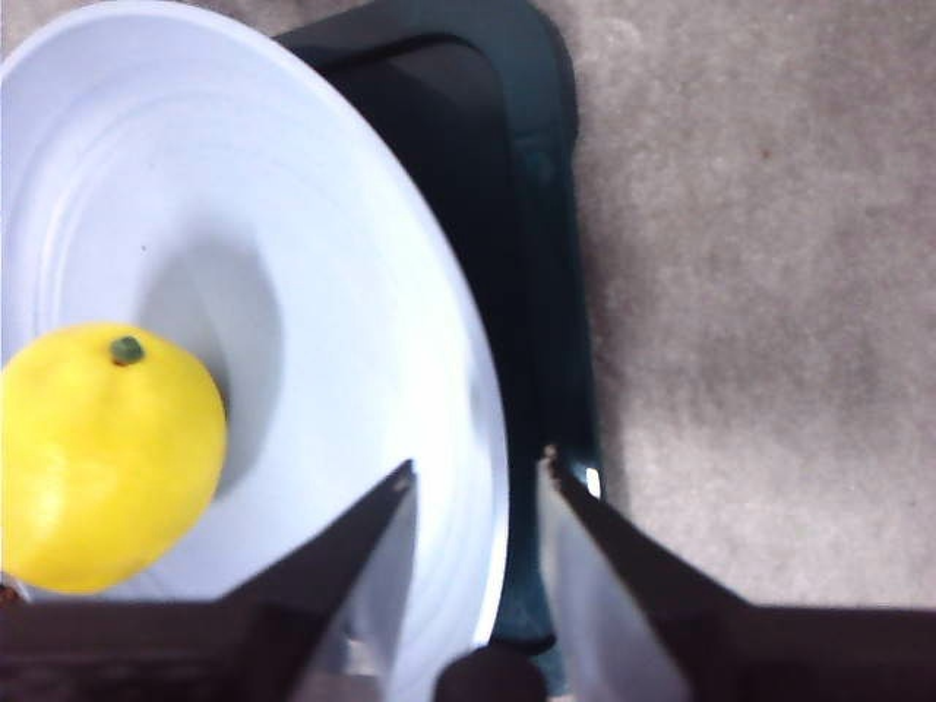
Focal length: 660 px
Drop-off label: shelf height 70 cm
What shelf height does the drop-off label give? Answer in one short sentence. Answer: The label gives a shelf height of 70 cm.
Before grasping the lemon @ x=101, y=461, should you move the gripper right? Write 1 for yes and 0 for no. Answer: 0
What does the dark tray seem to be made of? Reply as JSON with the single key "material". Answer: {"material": "plastic"}
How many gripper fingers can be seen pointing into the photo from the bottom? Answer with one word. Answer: Two
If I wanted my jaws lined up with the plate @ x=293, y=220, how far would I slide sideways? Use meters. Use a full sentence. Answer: To line the gripper up with the plate @ x=293, y=220, it needs to move 0.044 metres to the left.
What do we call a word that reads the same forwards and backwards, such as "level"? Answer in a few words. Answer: A palindrome
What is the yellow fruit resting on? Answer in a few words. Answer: A white plate
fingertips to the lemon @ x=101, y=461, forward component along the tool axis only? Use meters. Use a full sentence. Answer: For the fingertips to be even with the lemon @ x=101, y=461, the arm must advance 0.016 metres.
